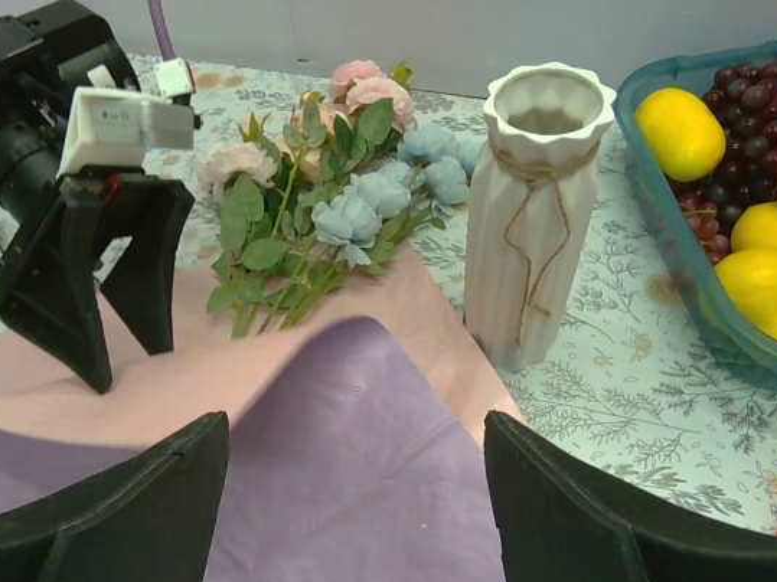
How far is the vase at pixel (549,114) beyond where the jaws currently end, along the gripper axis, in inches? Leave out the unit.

9.8

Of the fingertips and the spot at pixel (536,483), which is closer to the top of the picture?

the fingertips

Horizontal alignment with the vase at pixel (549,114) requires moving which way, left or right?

right

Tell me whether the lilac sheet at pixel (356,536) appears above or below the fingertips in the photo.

below

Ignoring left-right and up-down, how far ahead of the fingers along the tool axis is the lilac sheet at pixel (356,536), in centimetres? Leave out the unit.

7.4

